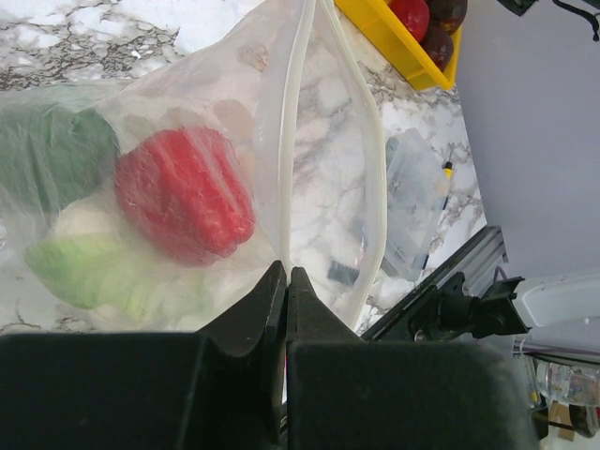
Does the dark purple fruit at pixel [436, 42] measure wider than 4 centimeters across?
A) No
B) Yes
B)
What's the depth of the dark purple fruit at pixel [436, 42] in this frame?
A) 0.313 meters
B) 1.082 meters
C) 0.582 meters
C)
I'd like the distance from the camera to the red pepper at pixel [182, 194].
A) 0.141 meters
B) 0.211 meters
B)
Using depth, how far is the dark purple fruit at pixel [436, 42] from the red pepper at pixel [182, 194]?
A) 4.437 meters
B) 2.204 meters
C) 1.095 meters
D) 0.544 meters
D)
